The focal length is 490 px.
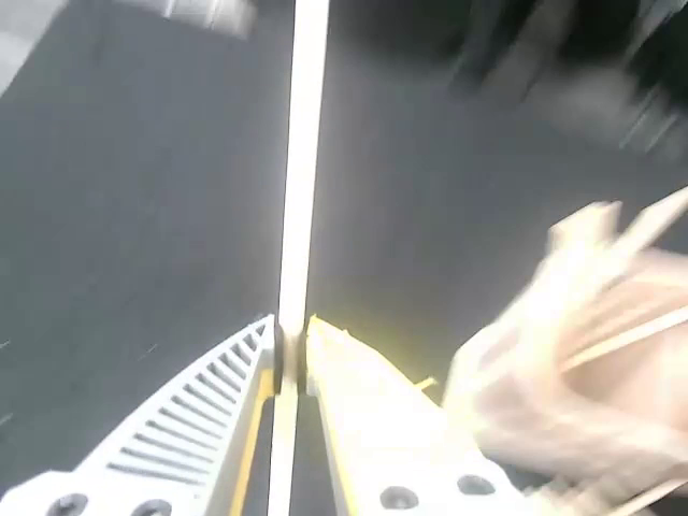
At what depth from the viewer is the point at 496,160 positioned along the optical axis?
0.44 meters

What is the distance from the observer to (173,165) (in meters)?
0.44

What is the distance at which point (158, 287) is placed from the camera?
390 millimetres

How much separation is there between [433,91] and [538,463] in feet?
1.08

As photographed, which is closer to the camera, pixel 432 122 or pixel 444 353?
pixel 444 353

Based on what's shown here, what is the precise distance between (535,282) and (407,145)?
16.1 cm

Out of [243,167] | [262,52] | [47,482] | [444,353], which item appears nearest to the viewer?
[47,482]

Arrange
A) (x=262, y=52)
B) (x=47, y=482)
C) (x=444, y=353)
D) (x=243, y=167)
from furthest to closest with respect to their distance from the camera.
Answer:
(x=262, y=52) → (x=243, y=167) → (x=444, y=353) → (x=47, y=482)

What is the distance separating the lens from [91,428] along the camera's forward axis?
346 mm

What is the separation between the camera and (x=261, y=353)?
0.12 meters

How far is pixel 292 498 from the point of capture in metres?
0.33

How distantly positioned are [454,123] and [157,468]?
0.43m

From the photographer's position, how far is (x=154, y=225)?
413 millimetres

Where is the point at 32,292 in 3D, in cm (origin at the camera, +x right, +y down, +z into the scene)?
(-23.7, 3.3, 38.9)

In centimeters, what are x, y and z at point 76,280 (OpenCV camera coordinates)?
(-20.4, 2.3, 39.3)

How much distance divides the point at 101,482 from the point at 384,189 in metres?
0.37

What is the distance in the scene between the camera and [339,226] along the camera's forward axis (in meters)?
0.41

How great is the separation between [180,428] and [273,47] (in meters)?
0.48

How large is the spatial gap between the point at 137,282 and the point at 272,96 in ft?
0.70

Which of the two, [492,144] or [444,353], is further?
[492,144]

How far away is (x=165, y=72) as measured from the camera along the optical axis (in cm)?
48.2

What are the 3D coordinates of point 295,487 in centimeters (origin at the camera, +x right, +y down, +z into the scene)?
(-2.5, 16.0, 33.3)

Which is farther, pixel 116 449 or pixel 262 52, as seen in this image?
pixel 262 52
